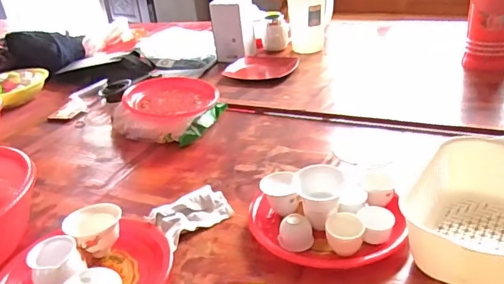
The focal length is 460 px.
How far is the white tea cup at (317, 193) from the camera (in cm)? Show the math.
Edges: (321, 164), (320, 230)
Actual span ~ 10.6 cm
Span in the image = sqrt((321 - 320)**2 + (230 - 164)**2) = 66 px
Distance from the camera = focal length * actual span / span in the image = 460 * 10.6 / 66 = 73.9 cm
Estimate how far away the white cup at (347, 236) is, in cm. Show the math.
Edges: (344, 212), (344, 256)
Actual span ~ 6.5 cm
Span in the image = 256 - 212 = 44 px
Distance from the camera = focal length * actual span / span in the image = 460 * 6.5 / 44 = 68.0 cm
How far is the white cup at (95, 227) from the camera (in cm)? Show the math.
Edges: (61, 229), (119, 229)
Actual span ~ 9.4 cm
Span in the image = 119 - 61 = 58 px
Distance from the camera = focal length * actual span / span in the image = 460 * 9.4 / 58 = 74.6 cm
